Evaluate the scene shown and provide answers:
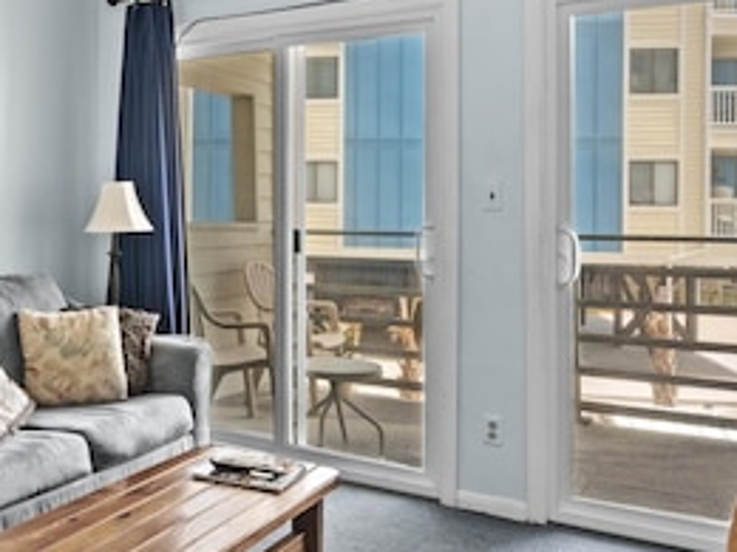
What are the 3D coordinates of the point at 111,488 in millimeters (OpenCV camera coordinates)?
(-770, 635, 2570)

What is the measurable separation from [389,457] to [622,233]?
1.41 m

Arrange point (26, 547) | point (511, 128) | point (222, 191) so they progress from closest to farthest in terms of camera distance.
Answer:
1. point (26, 547)
2. point (511, 128)
3. point (222, 191)

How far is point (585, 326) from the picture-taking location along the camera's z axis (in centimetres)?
379

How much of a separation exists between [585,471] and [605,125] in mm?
1419

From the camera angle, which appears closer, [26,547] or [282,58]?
[26,547]

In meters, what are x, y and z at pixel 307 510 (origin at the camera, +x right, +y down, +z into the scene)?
(-0.20, 0.71, 2.74)

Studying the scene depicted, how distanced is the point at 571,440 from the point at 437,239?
944mm

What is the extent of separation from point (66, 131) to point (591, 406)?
9.09 ft

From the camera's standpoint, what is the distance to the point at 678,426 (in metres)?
4.00

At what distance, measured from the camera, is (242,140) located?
430 cm

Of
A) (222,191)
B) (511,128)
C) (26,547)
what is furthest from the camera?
(222,191)

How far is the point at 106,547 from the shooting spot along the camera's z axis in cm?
213

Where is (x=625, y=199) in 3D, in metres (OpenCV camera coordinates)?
(0.98, -0.32, 3.73)

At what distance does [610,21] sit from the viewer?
3642mm

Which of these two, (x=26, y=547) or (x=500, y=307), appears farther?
(x=500, y=307)

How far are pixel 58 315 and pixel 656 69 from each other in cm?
261

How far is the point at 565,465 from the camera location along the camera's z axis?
3739 mm

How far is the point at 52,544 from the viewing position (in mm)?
2123

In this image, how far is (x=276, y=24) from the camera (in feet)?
13.2

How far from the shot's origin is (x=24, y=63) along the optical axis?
13.1 feet

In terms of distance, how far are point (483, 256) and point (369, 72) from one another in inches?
38.6
